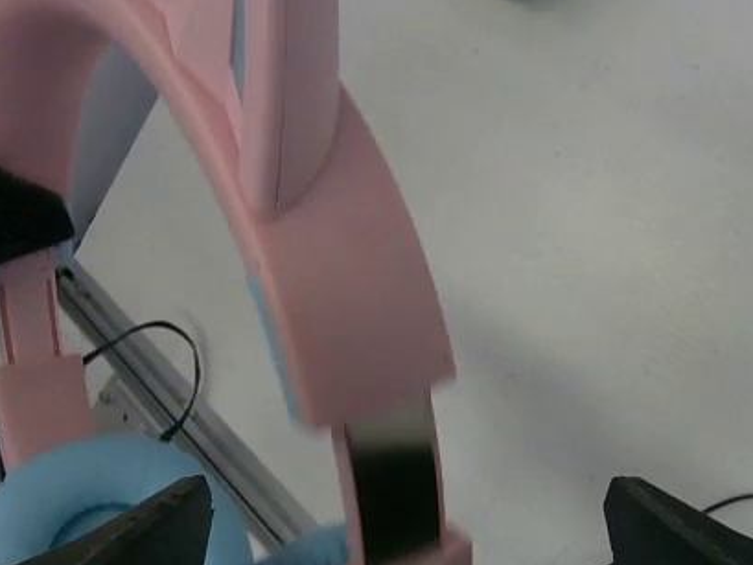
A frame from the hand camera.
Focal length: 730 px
the pink headband at (x=227, y=19) depth along approach from fingertips: 0.019 metres.
the pink headband at (x=227, y=19) left/right of gripper: Left.
